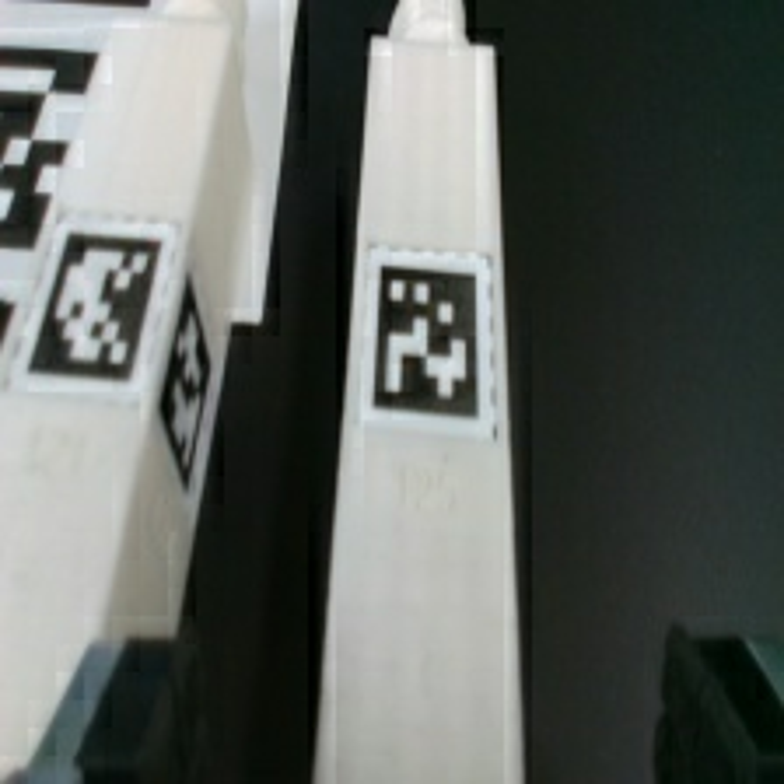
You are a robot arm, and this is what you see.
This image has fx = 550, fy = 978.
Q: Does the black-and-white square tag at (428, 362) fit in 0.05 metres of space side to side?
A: Yes.
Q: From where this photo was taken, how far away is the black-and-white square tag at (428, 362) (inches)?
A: Roughly 4.2 inches.
